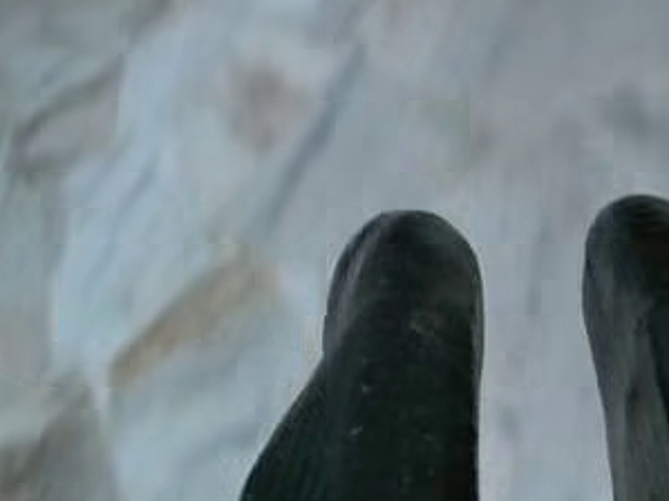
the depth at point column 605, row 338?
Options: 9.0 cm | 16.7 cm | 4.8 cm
9.0 cm
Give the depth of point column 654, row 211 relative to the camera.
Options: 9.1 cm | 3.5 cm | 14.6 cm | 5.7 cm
9.1 cm
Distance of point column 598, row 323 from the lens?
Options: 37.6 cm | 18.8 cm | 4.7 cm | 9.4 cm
9.4 cm
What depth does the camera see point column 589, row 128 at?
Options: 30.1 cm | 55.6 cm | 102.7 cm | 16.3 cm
102.7 cm
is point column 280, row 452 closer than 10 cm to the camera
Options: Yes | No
Yes
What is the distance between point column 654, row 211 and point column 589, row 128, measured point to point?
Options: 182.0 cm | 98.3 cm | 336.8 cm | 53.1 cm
98.3 cm
